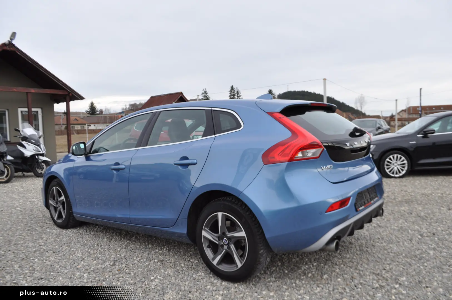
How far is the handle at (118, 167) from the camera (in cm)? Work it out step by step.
Edge pixels: (110, 168), (125, 166)
Actual span ≈ 14.8 cm
Apparent span = √((125 - 110)² + (168 - 166)²) = 15 px
Focal length ≈ 340 px
Distance from the camera = focal length × actual span / apparent span = 340 × 14.8 / 15 = 335.5 cm
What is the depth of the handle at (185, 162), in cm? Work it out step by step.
Edge pixels: (173, 164), (197, 161)
Actual span ≈ 19.1 cm
Apparent span = √((197 - 173)² + (164 - 161)²) = 24 px
Distance from the camera = focal length × actual span / apparent span = 340 × 19.1 / 24 = 270.6 cm
